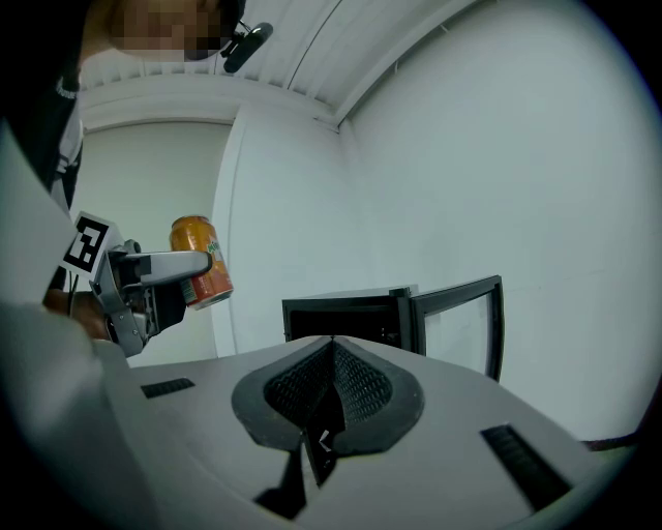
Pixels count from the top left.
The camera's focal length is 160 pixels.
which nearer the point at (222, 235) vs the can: The can
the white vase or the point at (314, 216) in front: Not in this picture
